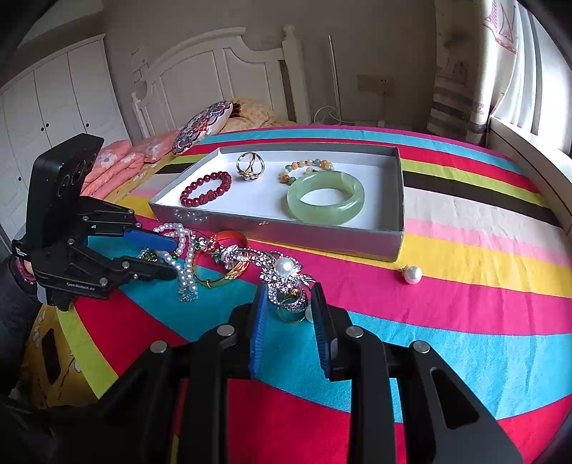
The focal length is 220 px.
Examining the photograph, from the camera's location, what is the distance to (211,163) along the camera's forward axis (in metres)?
0.344

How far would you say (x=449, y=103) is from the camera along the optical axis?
49.8cm

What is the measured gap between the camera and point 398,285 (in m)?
0.145

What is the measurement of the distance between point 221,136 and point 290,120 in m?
0.682

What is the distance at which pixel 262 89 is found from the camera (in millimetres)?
1010

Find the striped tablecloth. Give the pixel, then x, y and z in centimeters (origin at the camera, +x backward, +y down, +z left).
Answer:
(464, 321), at (-10.9, 6.0, -12.5)

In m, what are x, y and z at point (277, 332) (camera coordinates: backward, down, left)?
(-0.137, 0.064, 0.007)

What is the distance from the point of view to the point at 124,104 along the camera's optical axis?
4.687 ft

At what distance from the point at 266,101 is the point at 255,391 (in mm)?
1272

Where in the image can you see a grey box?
(400, 199)

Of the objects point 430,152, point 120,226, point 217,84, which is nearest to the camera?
point 120,226

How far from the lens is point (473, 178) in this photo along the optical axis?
23.2 centimetres

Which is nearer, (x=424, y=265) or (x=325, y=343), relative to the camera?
(x=325, y=343)

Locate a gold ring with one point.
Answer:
(291,314)

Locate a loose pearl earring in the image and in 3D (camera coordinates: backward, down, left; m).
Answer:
(410, 275), at (-0.139, 0.028, -0.088)

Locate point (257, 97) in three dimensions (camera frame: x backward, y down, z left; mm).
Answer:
(-1054, -783, 172)

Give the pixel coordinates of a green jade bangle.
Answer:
[326, 197]

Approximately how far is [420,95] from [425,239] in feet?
3.328

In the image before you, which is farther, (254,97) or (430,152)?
(254,97)

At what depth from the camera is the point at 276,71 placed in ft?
2.976

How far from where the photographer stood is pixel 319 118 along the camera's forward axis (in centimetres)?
99.1

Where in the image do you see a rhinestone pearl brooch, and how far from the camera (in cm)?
[286,275], 12.6 cm

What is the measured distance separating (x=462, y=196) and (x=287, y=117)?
1.092 m
